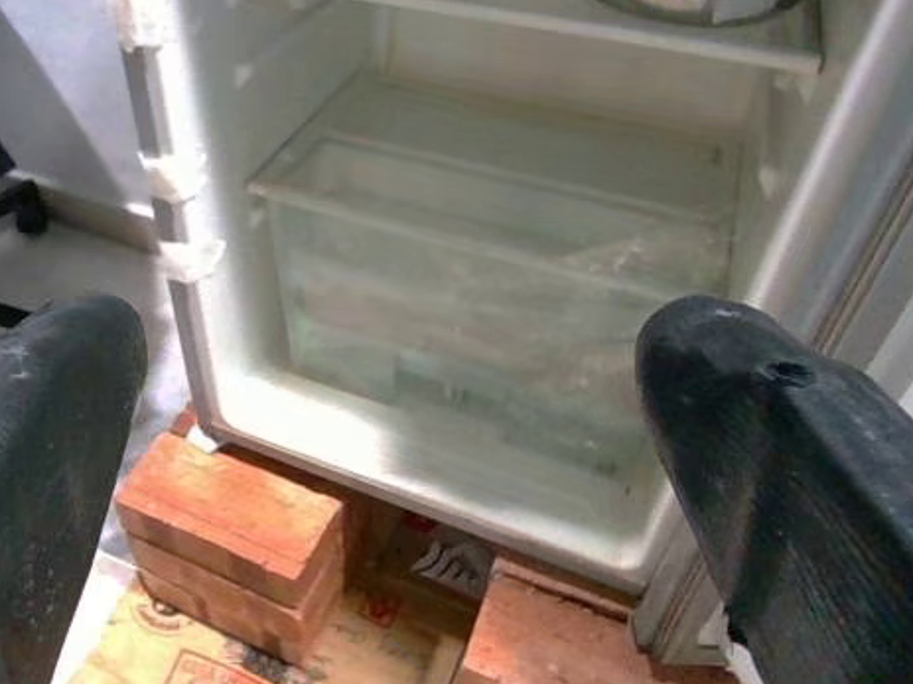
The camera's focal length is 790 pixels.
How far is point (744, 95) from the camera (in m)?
0.694
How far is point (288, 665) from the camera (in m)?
0.814
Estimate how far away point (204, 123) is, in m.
0.585
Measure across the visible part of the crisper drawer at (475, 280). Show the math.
Actual size ≈ 23.2 cm
Endpoints: (443, 415), (502, 172)
Apparent size = √((502 - 443)² + (415 - 172)²) = 250 px
